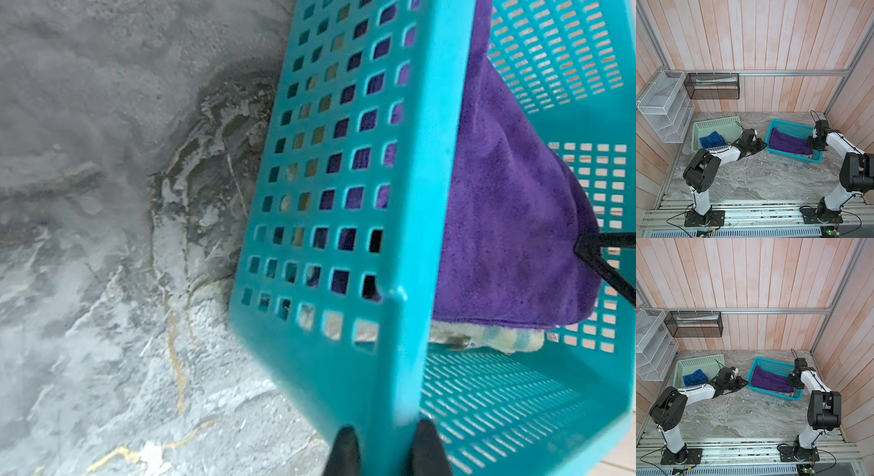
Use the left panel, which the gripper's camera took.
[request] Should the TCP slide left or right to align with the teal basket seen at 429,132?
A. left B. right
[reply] B.
